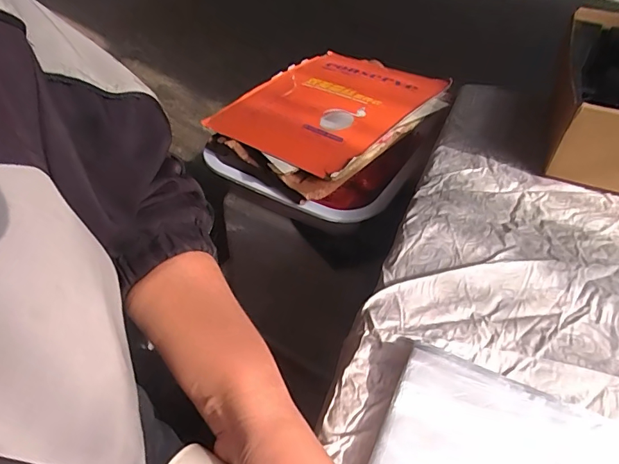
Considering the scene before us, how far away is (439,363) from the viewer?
0.340 m

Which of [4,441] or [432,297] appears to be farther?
[432,297]

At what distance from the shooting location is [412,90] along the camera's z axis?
0.713 metres

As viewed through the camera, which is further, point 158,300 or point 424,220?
point 424,220

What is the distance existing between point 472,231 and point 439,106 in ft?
0.948

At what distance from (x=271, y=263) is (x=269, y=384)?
1.533 feet

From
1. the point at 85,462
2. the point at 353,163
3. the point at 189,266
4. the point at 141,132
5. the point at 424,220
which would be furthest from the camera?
the point at 353,163

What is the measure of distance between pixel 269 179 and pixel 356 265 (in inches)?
6.60

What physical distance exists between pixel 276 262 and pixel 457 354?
1.285 ft

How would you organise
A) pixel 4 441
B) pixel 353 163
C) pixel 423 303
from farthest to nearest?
pixel 353 163 → pixel 423 303 → pixel 4 441

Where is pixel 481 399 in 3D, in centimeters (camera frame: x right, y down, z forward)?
(12.1, 11.9, 32.6)

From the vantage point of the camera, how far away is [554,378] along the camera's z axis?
0.348 m

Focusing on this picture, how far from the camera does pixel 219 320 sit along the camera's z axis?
0.881ft

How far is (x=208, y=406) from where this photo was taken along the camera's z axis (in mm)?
262

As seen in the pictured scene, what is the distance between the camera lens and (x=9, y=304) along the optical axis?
17.1 cm

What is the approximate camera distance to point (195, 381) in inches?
10.49

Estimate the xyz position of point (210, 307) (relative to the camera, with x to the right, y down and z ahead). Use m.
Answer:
(-0.061, 0.046, 0.275)

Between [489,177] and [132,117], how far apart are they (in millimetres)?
400

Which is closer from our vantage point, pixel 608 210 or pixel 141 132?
pixel 141 132

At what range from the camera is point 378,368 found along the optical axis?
1.165 ft

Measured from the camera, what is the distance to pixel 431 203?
0.496 metres

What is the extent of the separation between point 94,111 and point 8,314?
0.410ft

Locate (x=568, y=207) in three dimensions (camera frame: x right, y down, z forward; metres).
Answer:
(0.270, -0.026, 0.485)
